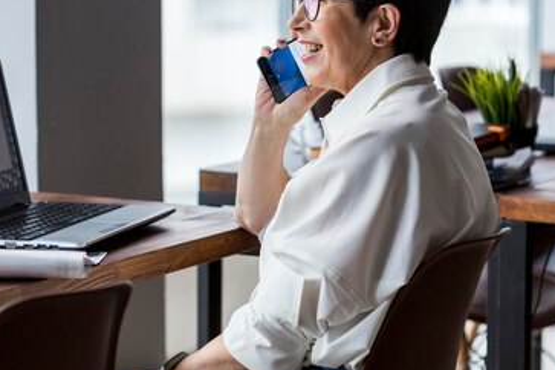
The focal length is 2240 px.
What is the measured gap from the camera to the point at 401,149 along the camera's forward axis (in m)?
2.87

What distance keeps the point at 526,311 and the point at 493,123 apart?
1.90 ft

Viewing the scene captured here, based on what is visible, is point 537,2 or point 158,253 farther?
point 537,2

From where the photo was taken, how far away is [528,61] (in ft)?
34.3

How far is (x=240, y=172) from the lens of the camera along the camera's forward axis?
3.57 metres

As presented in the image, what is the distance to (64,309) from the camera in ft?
7.80

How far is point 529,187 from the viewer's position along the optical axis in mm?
4169

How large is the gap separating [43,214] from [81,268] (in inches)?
20.6

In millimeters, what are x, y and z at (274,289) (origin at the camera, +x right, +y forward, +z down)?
(-4, 2877, 135)

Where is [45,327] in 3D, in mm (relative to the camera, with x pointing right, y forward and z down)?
(-246, 2363, 151)

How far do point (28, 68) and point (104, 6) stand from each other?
34 cm

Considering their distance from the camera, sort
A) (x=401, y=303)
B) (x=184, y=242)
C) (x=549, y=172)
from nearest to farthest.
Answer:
(x=401, y=303), (x=184, y=242), (x=549, y=172)

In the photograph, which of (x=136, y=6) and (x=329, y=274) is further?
(x=136, y=6)

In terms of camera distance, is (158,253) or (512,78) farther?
(512,78)

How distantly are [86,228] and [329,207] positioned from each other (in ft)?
2.06

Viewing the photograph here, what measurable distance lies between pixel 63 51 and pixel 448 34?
510 cm

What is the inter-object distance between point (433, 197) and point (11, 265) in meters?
0.58

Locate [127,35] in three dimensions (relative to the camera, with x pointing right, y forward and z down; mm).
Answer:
(-338, 5041, -336)

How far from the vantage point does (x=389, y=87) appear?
121 inches

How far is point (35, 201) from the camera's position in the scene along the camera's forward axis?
3.80 metres

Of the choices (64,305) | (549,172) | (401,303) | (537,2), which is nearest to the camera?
(64,305)

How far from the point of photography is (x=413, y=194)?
285 centimetres

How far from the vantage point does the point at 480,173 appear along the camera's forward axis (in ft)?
9.87
